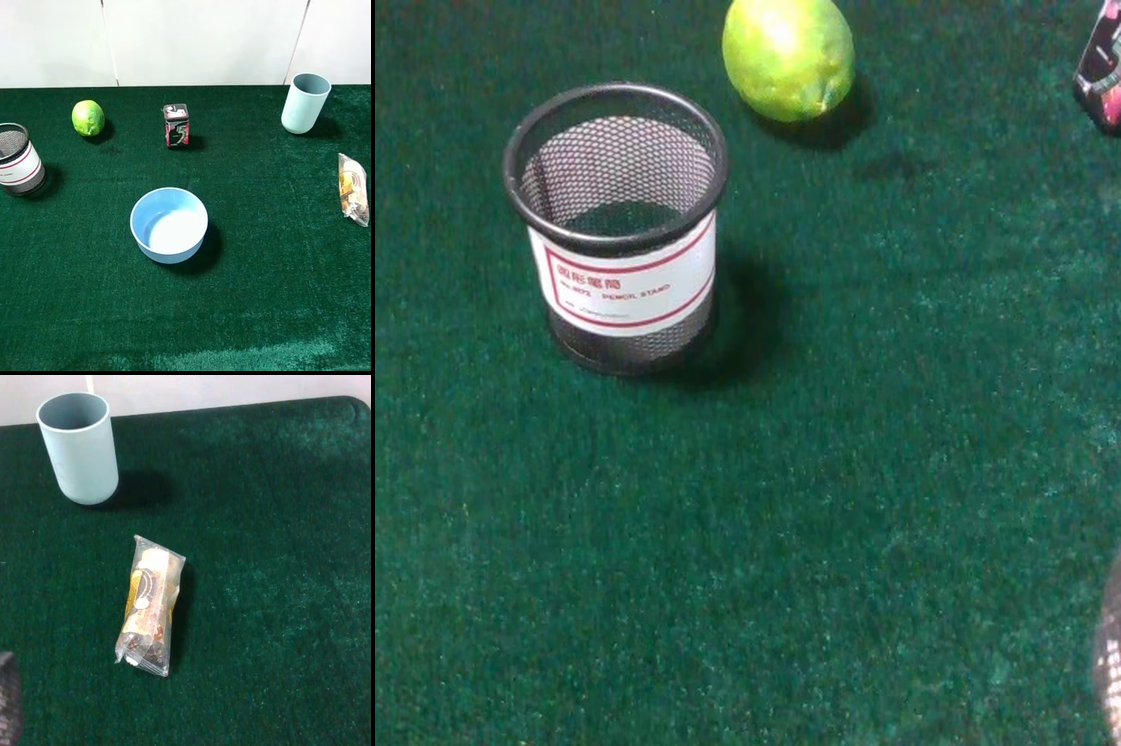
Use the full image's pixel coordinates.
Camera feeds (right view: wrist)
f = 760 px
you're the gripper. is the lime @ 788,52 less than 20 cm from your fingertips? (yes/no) No
